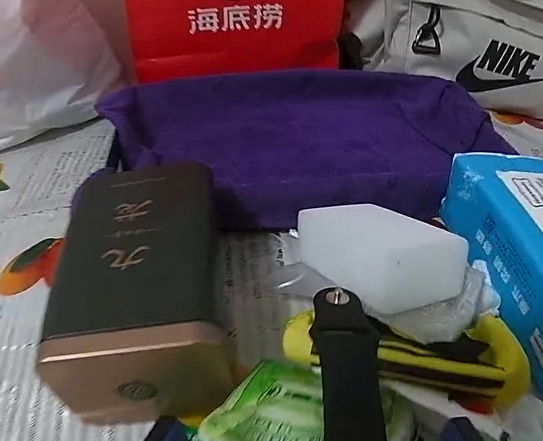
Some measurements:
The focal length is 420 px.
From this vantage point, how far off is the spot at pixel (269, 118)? 39.5 cm
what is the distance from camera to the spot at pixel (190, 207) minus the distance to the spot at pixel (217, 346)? 5.2 cm
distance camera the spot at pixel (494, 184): 22.9 cm
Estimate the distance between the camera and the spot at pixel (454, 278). 17.8 cm
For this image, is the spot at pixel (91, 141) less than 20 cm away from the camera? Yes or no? no
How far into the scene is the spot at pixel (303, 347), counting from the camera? 15.8 cm
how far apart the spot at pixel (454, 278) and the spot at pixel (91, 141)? 35.4 cm
